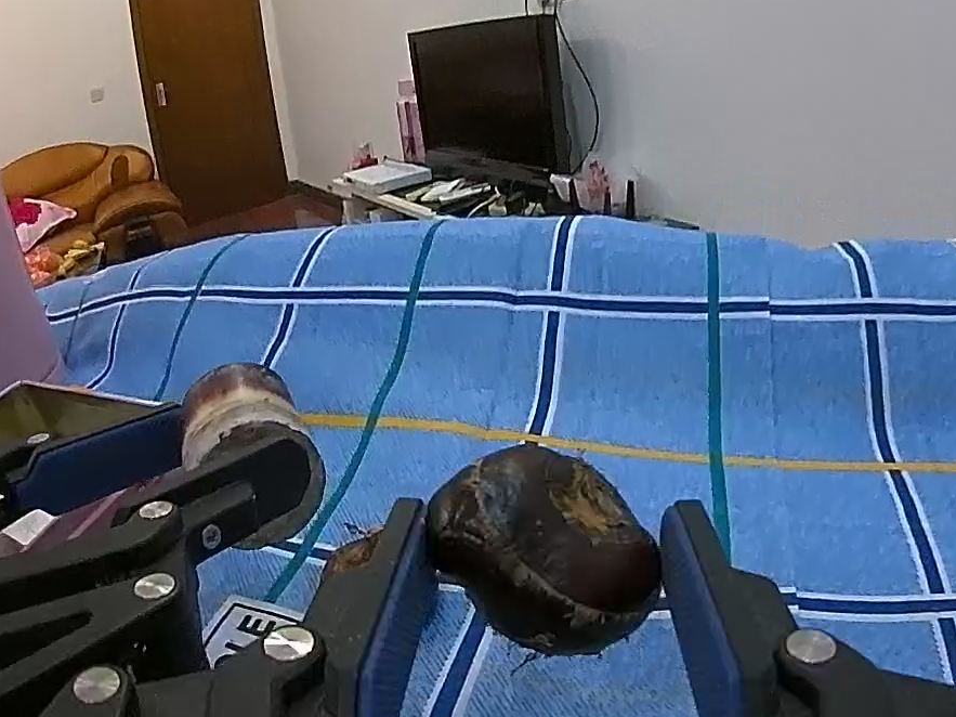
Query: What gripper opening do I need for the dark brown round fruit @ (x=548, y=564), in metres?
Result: 0.041 m
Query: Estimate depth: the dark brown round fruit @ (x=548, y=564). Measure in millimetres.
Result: 103 mm
